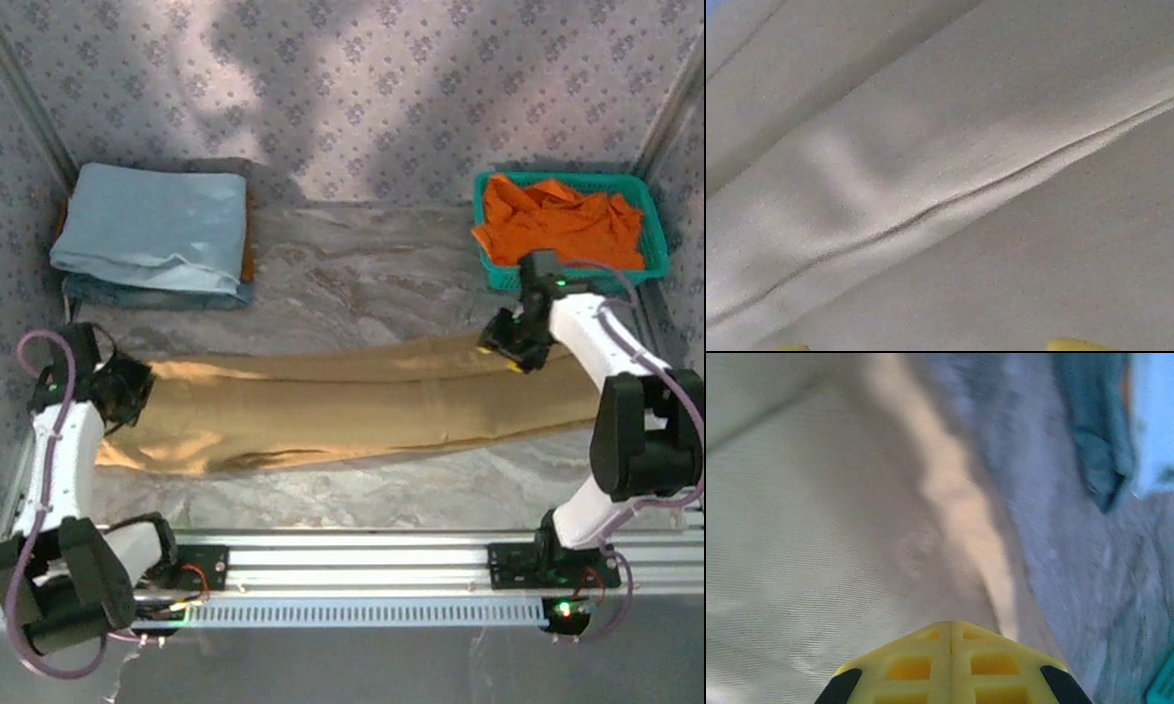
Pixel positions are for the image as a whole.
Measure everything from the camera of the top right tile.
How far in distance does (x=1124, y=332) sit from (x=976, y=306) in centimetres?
4.6

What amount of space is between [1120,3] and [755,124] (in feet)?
0.381

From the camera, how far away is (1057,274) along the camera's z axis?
0.163 metres

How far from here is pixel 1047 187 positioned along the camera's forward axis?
15.5cm

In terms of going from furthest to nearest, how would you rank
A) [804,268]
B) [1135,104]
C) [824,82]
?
[804,268] > [824,82] > [1135,104]

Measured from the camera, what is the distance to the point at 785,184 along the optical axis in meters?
0.177

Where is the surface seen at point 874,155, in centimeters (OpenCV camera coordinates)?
(-2.1, -0.6, 16.5)

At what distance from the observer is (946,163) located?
160 millimetres

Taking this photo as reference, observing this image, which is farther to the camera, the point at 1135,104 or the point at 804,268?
the point at 804,268

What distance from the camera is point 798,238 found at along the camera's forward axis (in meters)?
0.183

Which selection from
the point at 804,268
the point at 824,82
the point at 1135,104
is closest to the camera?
the point at 1135,104

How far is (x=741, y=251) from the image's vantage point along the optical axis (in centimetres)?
19.1

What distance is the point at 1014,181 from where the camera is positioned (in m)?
0.157

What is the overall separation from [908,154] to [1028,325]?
67 millimetres

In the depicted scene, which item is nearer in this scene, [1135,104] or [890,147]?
[1135,104]

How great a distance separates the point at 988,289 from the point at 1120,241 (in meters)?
0.043

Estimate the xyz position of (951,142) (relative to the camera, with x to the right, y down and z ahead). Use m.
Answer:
(0.003, -0.010, 0.157)

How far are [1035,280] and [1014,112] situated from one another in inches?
2.10

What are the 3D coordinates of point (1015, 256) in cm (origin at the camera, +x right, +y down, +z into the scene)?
(2.3, 2.5, 16.4)

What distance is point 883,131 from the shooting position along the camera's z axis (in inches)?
6.37

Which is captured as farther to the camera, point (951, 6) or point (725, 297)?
point (725, 297)

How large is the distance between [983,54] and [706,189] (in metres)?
0.110

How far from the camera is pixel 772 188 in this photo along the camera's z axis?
7.05 inches
